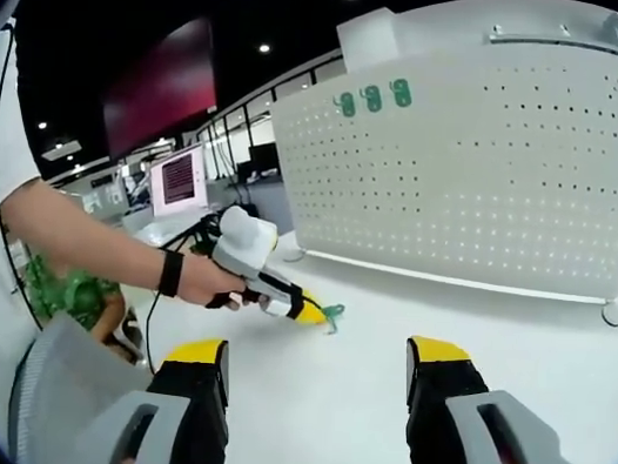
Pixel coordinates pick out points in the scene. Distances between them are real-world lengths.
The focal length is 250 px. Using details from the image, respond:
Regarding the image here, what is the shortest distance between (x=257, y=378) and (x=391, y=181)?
35.6 cm

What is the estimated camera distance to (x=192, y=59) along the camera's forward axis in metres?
0.549

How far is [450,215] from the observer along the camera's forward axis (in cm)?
33.6

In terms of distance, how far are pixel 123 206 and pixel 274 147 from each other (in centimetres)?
432.1

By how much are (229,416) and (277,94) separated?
195.64 inches

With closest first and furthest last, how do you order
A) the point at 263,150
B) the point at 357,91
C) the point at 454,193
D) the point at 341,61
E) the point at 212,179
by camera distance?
1. the point at 454,193
2. the point at 357,91
3. the point at 263,150
4. the point at 341,61
5. the point at 212,179

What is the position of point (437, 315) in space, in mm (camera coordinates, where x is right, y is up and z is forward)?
(184, -122, 310)

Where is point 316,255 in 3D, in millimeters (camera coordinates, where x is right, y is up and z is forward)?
(18, -56, 593)

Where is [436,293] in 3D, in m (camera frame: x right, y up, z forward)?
(0.206, -0.101, 0.358)

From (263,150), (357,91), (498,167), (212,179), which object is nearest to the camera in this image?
(498,167)

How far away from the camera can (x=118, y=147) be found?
2.313ft

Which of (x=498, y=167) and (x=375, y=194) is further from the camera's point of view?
(x=375, y=194)

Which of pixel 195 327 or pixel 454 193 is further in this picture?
pixel 195 327

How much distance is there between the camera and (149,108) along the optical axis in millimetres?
627

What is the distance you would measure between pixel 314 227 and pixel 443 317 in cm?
34.5

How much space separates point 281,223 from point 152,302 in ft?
6.566

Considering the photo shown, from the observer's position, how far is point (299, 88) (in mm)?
3871

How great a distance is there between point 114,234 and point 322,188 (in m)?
0.388

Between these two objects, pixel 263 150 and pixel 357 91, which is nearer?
pixel 357 91

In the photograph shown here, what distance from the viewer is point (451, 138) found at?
291mm

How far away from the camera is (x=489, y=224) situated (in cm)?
29.5

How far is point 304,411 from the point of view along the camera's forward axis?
0.709 ft

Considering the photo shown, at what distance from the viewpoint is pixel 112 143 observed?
706 mm
